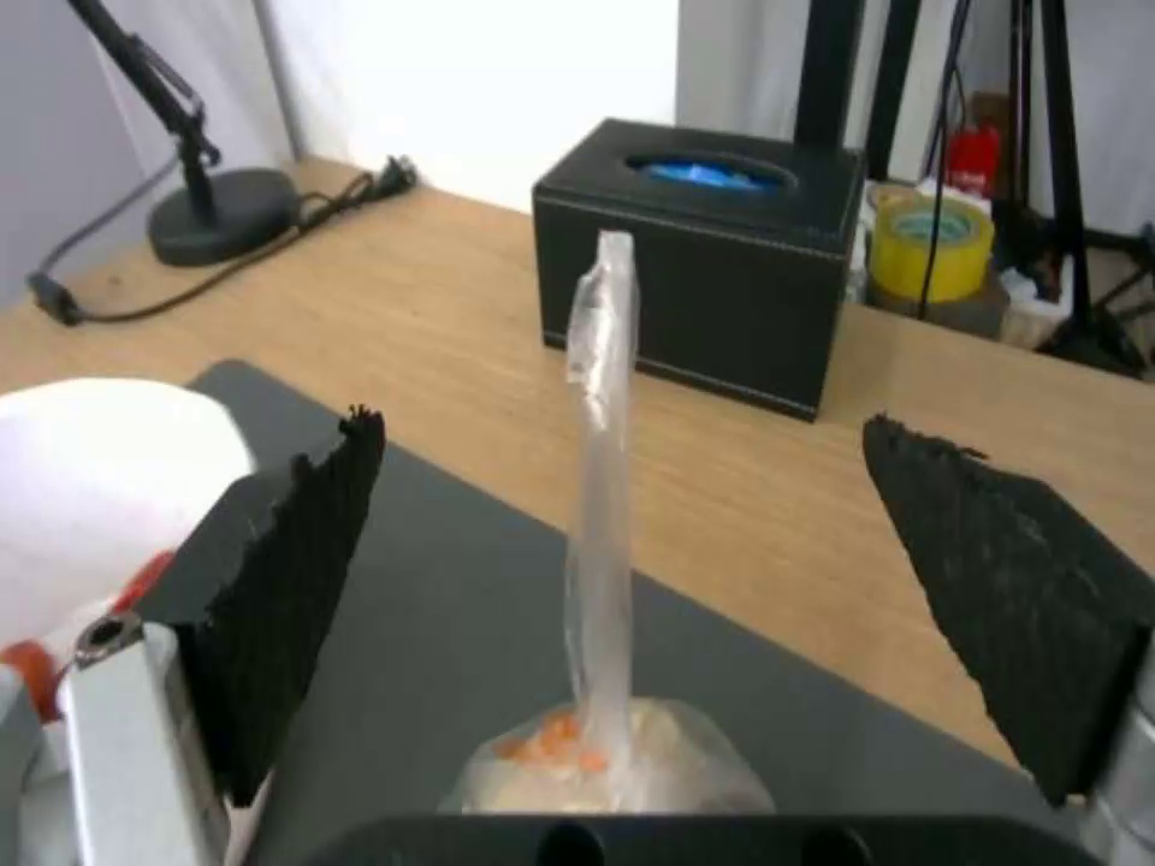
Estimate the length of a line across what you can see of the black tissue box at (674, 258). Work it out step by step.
Real size ~ 19.0 cm
Edges: (535, 235), (843, 288)
Size in pixels = sqrt((843 - 535)**2 + (288 - 235)**2) = 313 px
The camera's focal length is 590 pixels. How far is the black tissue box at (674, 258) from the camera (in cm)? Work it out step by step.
Depth = focal length * real size / size in pixels = 590 * 19.0 / 313 = 35.8 cm
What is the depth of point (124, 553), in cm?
27.8
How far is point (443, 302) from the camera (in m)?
0.494
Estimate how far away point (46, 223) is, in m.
0.806
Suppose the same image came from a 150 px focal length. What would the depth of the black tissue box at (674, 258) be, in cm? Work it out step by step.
Depth = focal length * real size / size in pixels = 150 * 19.0 / 313 = 9.1 cm
